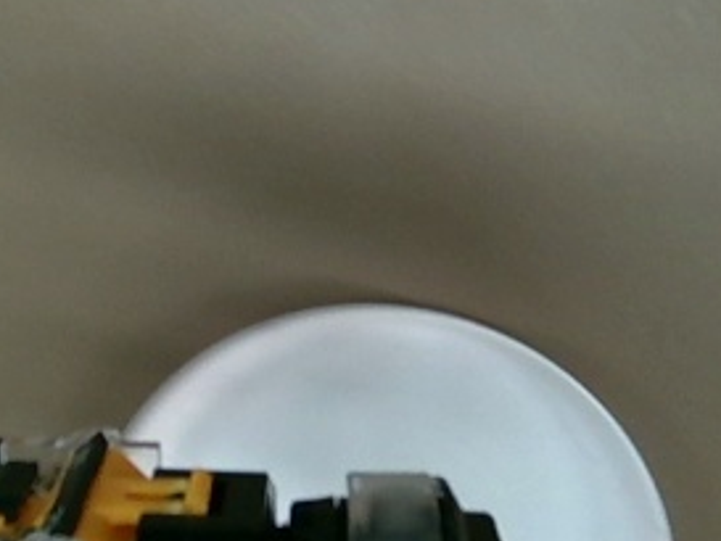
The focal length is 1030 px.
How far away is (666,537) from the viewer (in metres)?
0.333

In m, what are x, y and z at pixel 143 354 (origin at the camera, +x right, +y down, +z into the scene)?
(-0.073, 0.028, 0.345)

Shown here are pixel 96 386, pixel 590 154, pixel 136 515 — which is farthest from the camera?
pixel 96 386

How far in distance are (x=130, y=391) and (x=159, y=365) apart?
1.4 centimetres

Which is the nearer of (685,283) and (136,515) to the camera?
(136,515)

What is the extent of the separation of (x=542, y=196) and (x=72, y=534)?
229 mm

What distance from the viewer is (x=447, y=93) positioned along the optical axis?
1.055 ft

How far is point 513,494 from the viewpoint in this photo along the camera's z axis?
349mm

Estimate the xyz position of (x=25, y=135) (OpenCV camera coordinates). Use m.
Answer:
(-0.111, -0.044, 0.329)

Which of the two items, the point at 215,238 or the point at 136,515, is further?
the point at 215,238

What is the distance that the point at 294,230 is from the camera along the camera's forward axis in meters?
0.333

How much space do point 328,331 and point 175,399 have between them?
0.054 meters

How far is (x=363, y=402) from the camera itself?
0.343 meters

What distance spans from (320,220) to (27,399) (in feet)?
0.392

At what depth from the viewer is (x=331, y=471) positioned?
350mm

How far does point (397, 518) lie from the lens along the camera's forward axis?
136mm

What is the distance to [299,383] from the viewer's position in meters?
0.342
